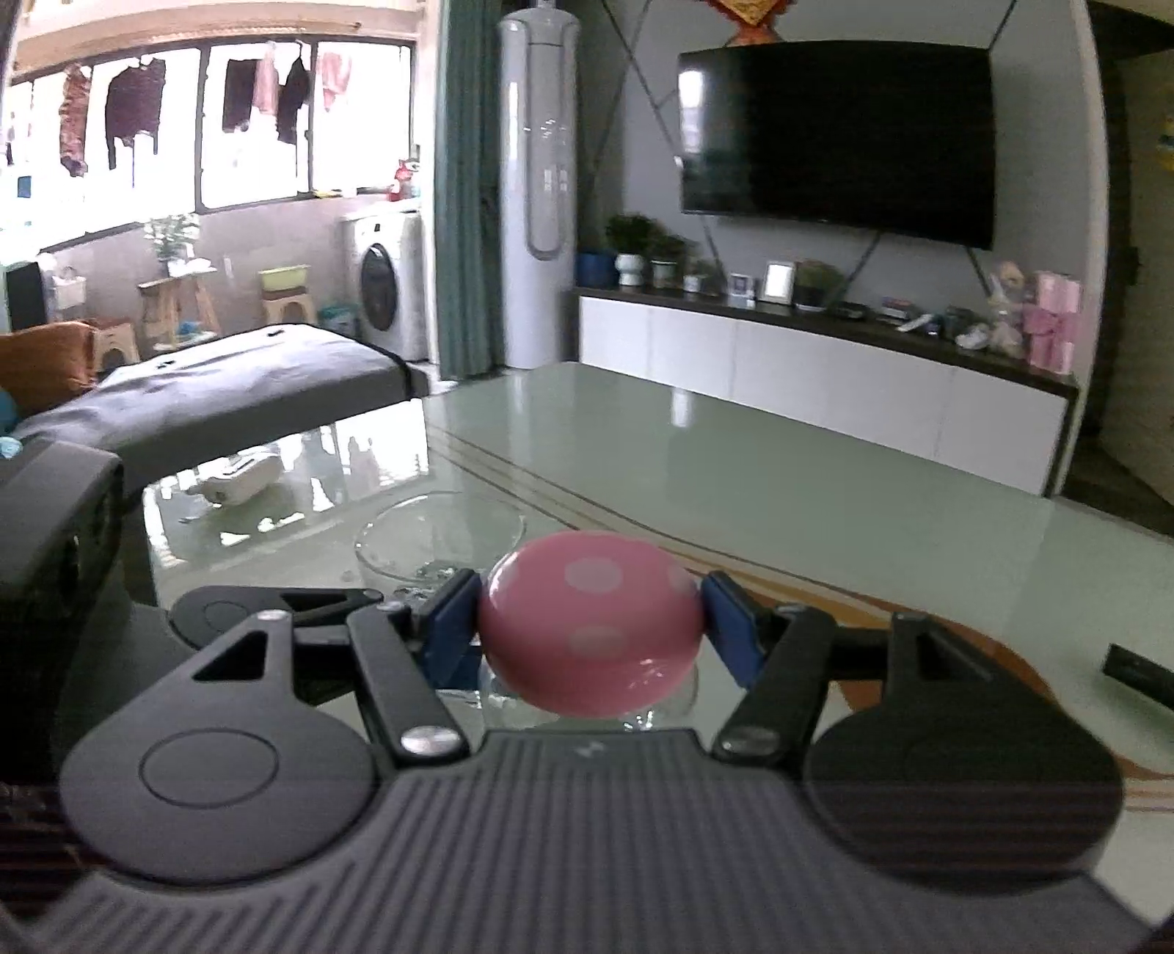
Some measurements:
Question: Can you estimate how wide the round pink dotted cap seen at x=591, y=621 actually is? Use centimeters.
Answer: Around 5 cm.

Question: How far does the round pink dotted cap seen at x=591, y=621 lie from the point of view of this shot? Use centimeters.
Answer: Around 11 cm.

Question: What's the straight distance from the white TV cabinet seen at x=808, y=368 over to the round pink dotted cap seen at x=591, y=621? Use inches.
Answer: Around 68 in.

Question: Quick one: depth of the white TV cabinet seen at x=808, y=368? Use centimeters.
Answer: Around 166 cm.

